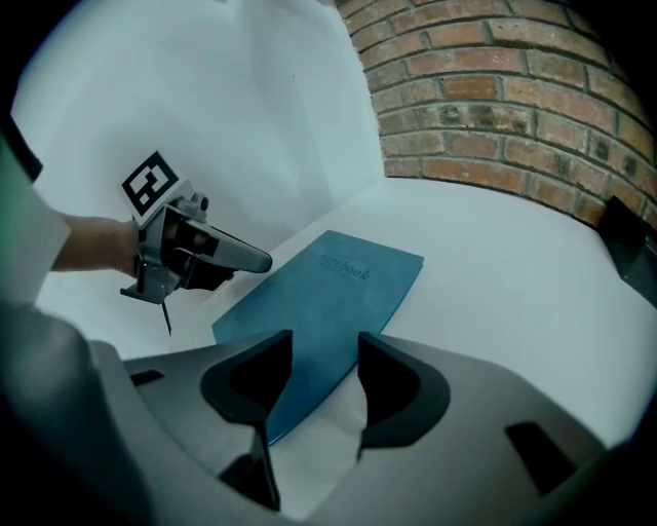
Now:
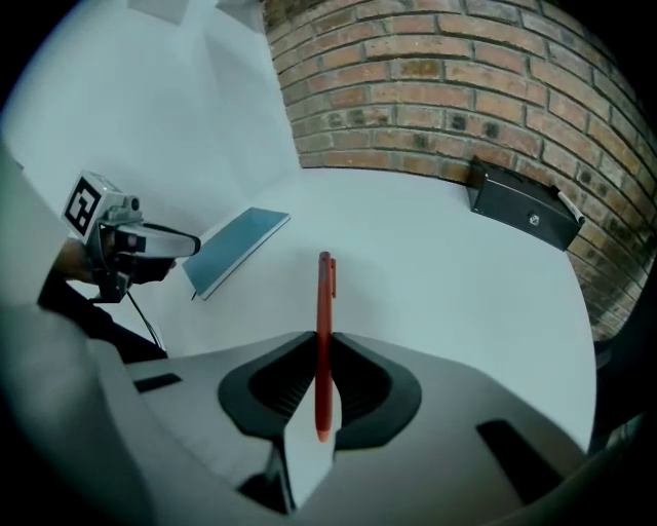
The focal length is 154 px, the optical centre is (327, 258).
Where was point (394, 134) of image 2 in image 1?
[532, 148]
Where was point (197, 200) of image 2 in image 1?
[246, 211]
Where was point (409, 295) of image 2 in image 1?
out of view
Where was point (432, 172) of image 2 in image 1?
[568, 207]
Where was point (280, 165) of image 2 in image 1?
[362, 171]
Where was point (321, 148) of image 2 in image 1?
[424, 152]
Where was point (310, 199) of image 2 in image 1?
[444, 233]
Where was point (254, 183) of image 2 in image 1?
[328, 192]
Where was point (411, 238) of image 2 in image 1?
out of view
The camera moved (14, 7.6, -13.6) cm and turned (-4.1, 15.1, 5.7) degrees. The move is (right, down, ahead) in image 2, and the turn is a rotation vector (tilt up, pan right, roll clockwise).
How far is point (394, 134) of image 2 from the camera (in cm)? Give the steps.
Match in image 1: (532, 148)
Lens distortion: too large to triangulate
Depth ~ 31.5 cm
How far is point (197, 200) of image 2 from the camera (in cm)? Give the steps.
Match in image 1: (246, 211)
Lens distortion: too large to triangulate
Depth ~ 35.3 cm
